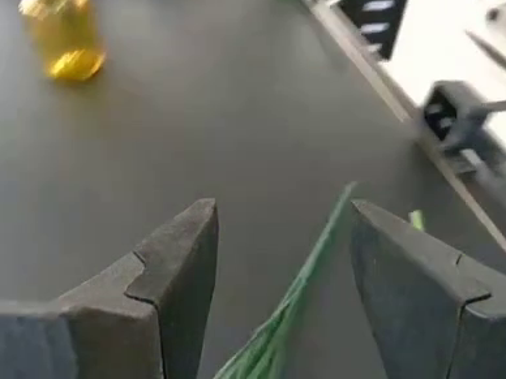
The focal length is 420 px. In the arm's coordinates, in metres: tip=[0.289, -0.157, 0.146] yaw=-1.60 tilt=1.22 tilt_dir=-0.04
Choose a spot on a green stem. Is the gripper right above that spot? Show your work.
Green stem: at (305, 275)
Where the gripper would land: below the picture
Offset right in the picture ≈ 0.032 m
Offset up in the picture ≈ 0.087 m
Picture right, in the arm's axes = (cos(yaw), sin(yaw)) = (cos(-1.60), sin(-1.60)) = (-0.029, -1.000)
Picture up, in the arm's axes = (-sin(yaw), cos(yaw)) = (1.000, -0.029)
Move = offset right · picture right + offset up · picture up = 0.032 · (-0.029, -1.000) + 0.087 · (1.000, -0.029) = (0.086, -0.035) m
Goal = tip + move = (0.289, -0.157) + (0.086, -0.035) = (0.375, -0.192) m
Length of the move = √(0.086² + (-0.035)²) = 0.093 m
Lined up (within 0.02 m)? 0.093 ≥ 0.02, so no
